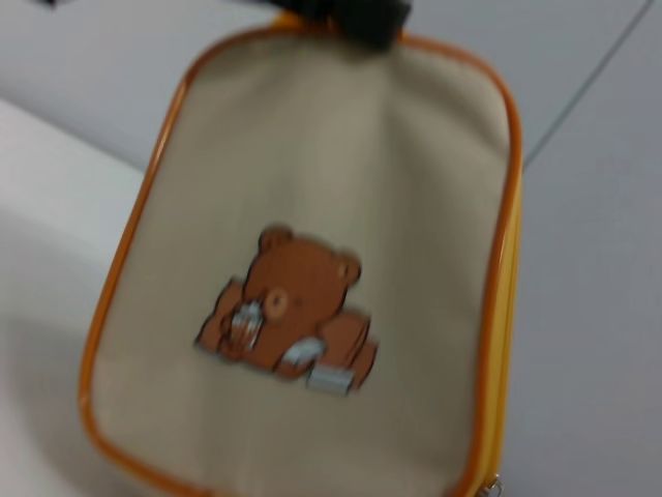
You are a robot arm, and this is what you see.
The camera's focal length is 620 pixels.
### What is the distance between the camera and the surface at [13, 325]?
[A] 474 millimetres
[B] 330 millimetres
B

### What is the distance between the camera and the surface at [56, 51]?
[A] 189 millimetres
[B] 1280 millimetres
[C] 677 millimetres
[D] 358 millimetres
C

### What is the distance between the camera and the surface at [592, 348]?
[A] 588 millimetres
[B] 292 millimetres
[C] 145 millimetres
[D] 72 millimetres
A

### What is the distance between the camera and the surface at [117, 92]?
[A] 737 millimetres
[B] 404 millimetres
A

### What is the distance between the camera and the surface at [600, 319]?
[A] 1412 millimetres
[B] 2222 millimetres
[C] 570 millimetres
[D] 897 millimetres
C

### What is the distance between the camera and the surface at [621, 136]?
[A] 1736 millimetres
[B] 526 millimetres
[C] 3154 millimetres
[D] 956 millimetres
B

